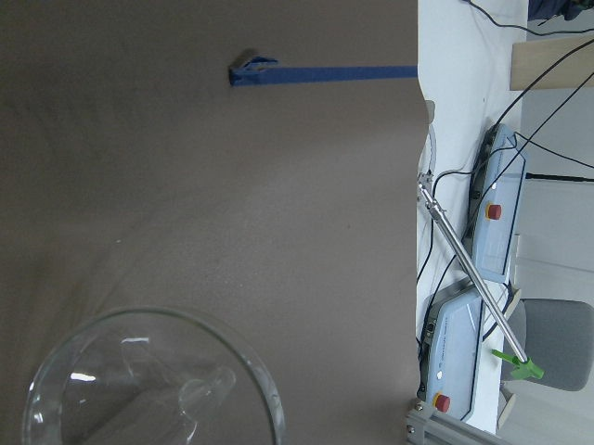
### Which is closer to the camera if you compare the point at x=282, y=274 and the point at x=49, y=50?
point at x=49, y=50

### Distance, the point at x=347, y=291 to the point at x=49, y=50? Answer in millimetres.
270

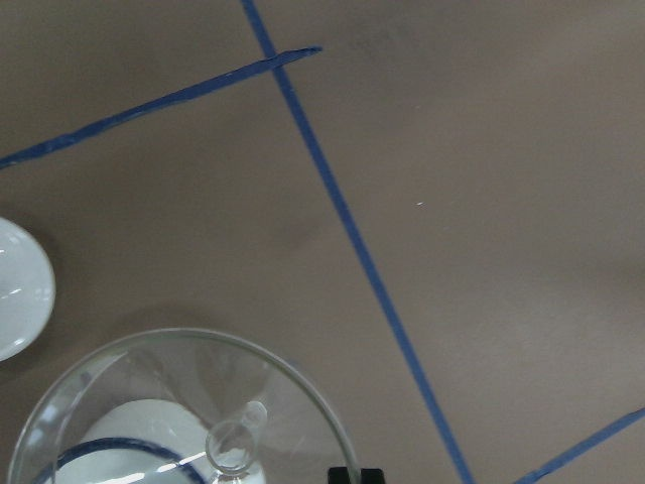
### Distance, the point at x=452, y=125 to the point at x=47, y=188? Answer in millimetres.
318

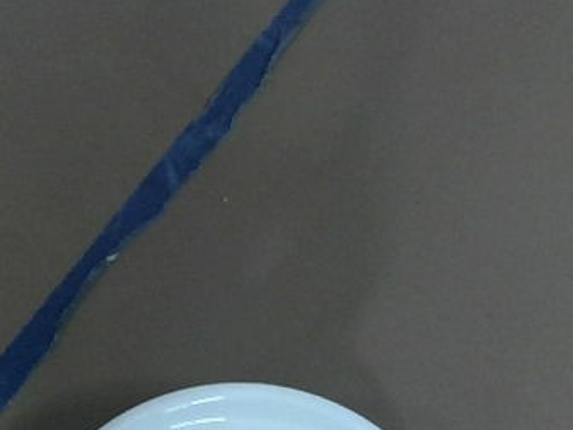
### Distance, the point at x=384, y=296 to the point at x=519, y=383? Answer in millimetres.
42

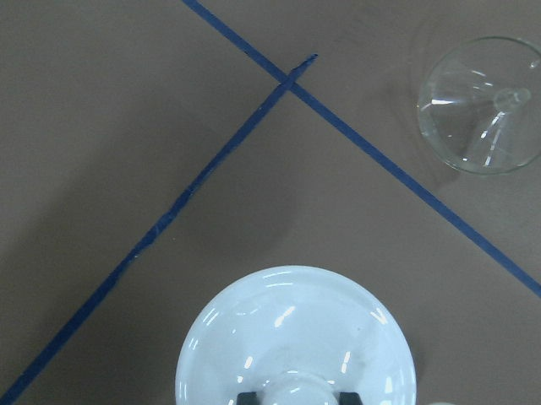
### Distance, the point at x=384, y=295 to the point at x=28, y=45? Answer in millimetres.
403

